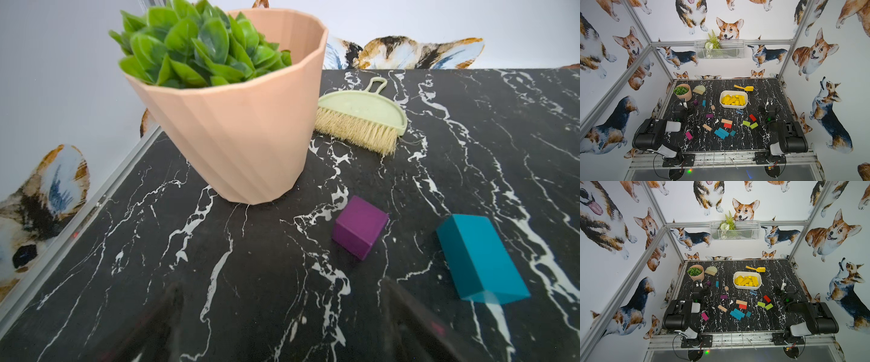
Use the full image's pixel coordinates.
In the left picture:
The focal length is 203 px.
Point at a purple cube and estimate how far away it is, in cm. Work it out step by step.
Pixel: (359, 227)
Edge pixels: (345, 248), (371, 204)
Size in pixels = √((371 − 345)² + (248 − 204)²) = 51 px
True size ≈ 3.9 cm
Depth = focal length × true size / size in pixels = 203 × 3.9 / 51 = 15.5 cm
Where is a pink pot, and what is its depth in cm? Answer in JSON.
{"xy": [238, 141], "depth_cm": 12.3}
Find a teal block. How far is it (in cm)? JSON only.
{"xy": [480, 257], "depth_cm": 13.4}
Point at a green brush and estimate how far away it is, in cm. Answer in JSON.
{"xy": [360, 121], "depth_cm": 25.4}
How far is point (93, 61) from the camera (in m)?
0.271
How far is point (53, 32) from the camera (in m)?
0.230
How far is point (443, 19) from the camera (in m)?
0.324
